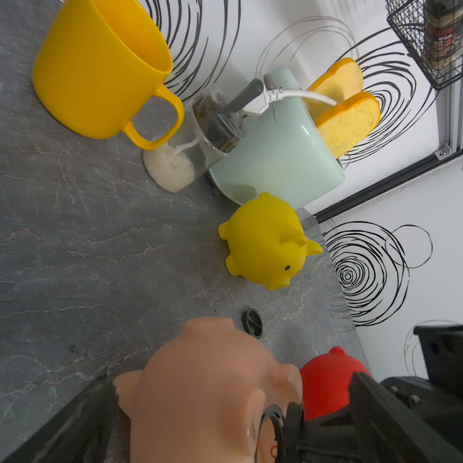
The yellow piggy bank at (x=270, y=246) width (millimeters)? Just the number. 111
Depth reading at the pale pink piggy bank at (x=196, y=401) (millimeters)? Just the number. 135
